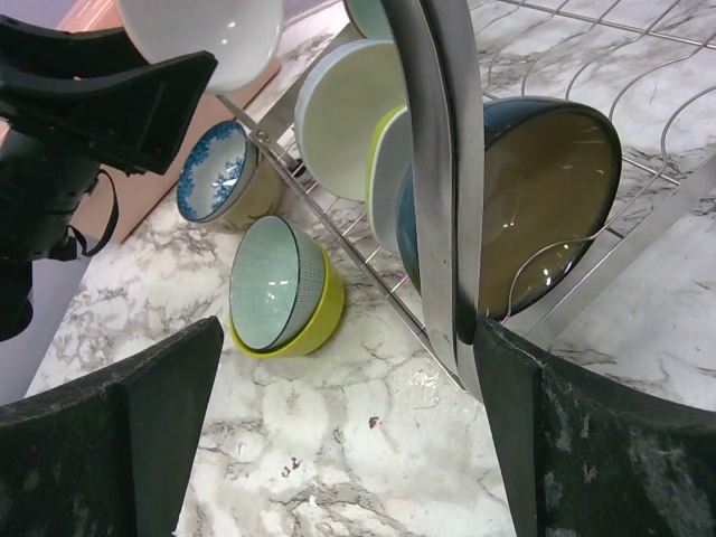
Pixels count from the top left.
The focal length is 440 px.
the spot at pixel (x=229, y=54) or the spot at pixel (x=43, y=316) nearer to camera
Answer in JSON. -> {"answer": "spot at pixel (x=229, y=54)"}
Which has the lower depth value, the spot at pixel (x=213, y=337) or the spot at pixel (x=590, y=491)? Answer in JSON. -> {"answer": "spot at pixel (x=590, y=491)"}
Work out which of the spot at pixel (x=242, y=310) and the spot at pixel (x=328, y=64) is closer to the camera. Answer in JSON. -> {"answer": "spot at pixel (x=328, y=64)"}
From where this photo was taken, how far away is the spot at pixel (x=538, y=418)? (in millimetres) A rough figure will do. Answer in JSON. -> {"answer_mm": 93}
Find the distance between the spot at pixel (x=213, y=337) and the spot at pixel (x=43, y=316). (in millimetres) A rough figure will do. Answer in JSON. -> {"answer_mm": 780}
